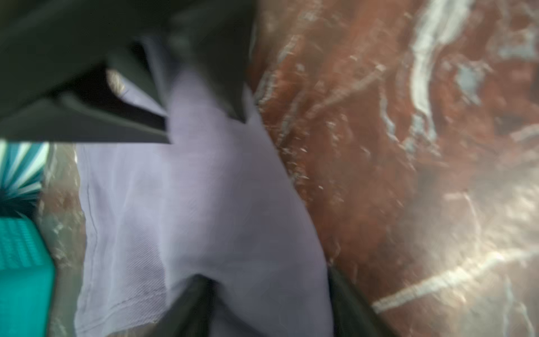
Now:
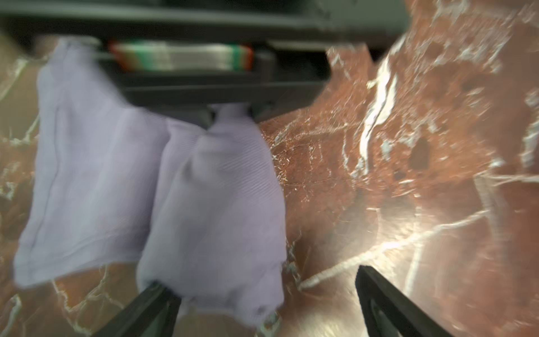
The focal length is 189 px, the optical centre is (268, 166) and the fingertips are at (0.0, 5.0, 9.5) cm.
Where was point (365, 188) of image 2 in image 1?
[436, 164]
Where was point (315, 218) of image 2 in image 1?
[356, 224]
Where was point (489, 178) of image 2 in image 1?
out of view
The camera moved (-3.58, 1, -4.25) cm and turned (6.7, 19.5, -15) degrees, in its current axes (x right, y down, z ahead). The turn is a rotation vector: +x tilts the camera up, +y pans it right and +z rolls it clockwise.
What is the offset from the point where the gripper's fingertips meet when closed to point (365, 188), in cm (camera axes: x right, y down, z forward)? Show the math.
In image 1: (436, 164)
Lens distortion: small
Without the rotation = (436, 164) rotated by (-6.7, -19.5, 15) degrees = (340, 213)
Parallax in x = 340 − 365 = -25 px
Pixels from centre = 340 − 268 = 72 px
Depth = (focal length × move right − pixels from centre × move ahead) / parallax = (189 × (-3.58) − 72 × (-4.25)) / (-25) = (-676.62 − (-306)) / (-25) = -370.62 / (-25) = 14.8 cm
Right of the camera = (x − centre x) × depth / focal length = (365 − 268) × 14.8 / 189 = 7.6 cm
Down from the camera = (y − centre y) × depth / focal length = (188 − 166) × 14.8 / 189 = 1.7 cm
Offset = (right, down, depth) − fingertips = (7.6, 1.7, 14.8) − (0.0, 5.0, 9.5) = (7.6, -3.3, 5.3) cm
Between the fingers? no
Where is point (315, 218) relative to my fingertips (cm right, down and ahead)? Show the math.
In image 1: (356, 224)
Lens distortion: small
Without the rotation = (356, 224) rotated by (-6.7, -19.5, 15) degrees = (269, 256)
Parallax in x = 269 − 315 = -46 px
Pixels from centre = 269 − 268 = 1 px
Depth = (focal length × move right − pixels from centre × move ahead) / parallax = (189 × (-3.58) − 1 × (-4.25)) / (-46) = (-676.62 − (-4.25)) / (-46) = -672.37 / (-46) = 14.6 cm
Right of the camera ≈ 3.6 cm
Down from the camera ≈ 3.7 cm
Offset = (right, down, depth) − fingertips = (3.6, 3.7, 14.6) − (0.0, 5.0, 9.5) = (3.6, -1.3, 5.1) cm
Between the fingers? no
